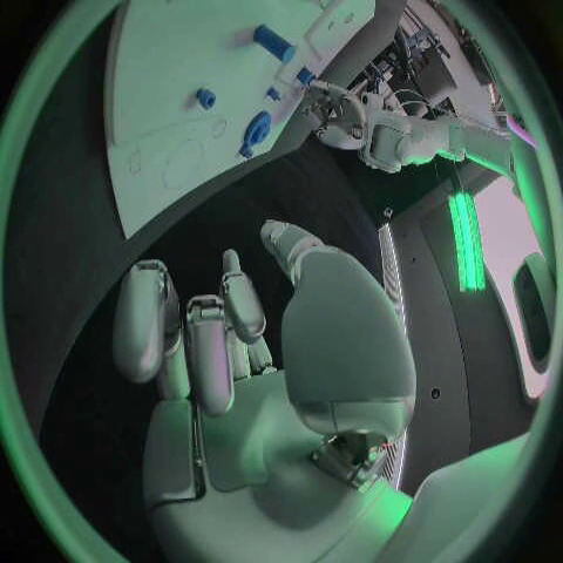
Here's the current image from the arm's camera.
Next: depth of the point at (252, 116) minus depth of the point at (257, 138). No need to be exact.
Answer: -0.04 m
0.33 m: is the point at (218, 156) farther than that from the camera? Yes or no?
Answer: no
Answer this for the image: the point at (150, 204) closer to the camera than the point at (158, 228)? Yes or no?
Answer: yes
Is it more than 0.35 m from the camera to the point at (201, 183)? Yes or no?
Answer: no
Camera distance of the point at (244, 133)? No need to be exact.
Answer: 0.22 m
